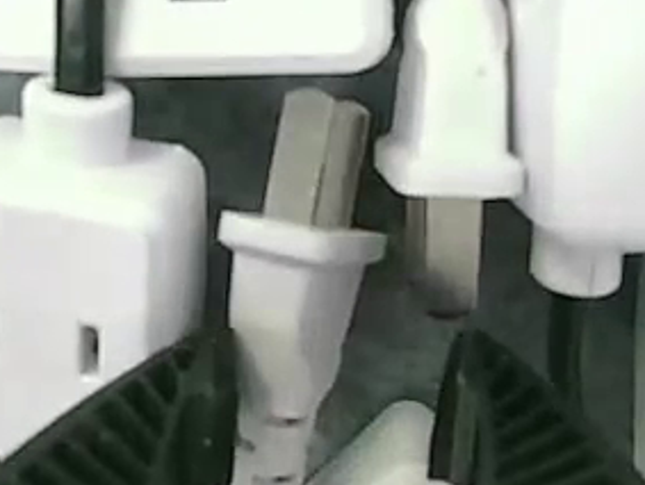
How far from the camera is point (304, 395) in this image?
0.421 feet

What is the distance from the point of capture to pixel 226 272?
0.143m

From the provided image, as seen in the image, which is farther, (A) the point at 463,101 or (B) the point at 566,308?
(B) the point at 566,308

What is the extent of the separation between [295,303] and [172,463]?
2.5cm

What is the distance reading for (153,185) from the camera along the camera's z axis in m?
0.119

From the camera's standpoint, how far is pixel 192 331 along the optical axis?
0.428ft

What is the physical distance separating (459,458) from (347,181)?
3.6cm

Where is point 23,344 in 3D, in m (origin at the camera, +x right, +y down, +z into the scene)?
(-0.035, 0.012, 0.123)

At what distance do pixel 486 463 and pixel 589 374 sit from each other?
41 mm

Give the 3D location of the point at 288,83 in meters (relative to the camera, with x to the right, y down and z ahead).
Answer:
(-0.005, -0.021, 0.136)

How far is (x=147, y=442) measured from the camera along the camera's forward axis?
0.108m

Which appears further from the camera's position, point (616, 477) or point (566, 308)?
point (566, 308)

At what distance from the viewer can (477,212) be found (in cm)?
11.9

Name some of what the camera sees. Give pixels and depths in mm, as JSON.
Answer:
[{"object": "white two-prong plug", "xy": [299, 303], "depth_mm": 125}]

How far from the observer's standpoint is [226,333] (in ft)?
0.414

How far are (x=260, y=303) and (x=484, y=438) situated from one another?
0.032m

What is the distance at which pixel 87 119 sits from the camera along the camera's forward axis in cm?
11.4
